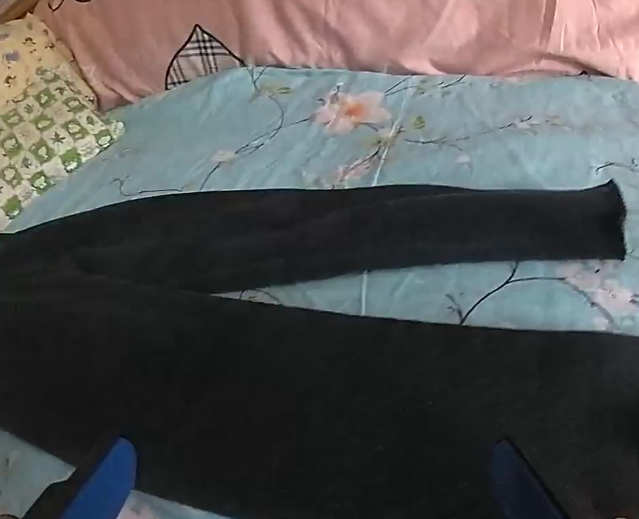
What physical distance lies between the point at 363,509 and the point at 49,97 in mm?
816

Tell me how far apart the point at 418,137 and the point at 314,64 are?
0.922 ft

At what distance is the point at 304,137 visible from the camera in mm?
495

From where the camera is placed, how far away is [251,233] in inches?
13.02

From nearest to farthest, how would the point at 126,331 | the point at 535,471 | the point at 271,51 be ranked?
the point at 535,471
the point at 126,331
the point at 271,51

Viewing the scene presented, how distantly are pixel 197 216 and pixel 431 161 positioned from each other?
216 millimetres

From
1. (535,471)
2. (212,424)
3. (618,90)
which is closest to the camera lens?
(535,471)

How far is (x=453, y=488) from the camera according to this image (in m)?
0.13

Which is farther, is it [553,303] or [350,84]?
[350,84]

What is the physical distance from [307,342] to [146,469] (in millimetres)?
105

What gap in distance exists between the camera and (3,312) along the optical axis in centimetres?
31.2

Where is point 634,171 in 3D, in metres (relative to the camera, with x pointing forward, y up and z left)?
(0.289, 0.087, -0.274)

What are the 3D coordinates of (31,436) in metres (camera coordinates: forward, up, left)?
(0.210, -0.109, 0.189)

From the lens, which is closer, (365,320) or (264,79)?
(365,320)

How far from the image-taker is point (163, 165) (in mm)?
523

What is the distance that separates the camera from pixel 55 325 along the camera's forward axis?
0.28 m

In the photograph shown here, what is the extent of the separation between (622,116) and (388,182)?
1.026 feet

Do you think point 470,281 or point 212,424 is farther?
point 470,281

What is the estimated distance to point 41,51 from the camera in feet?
2.14

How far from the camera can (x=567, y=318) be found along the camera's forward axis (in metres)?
0.19

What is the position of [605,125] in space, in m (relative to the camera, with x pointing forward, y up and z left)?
(0.364, 0.155, -0.307)

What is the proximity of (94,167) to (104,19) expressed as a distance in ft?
1.00

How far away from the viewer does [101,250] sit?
355mm
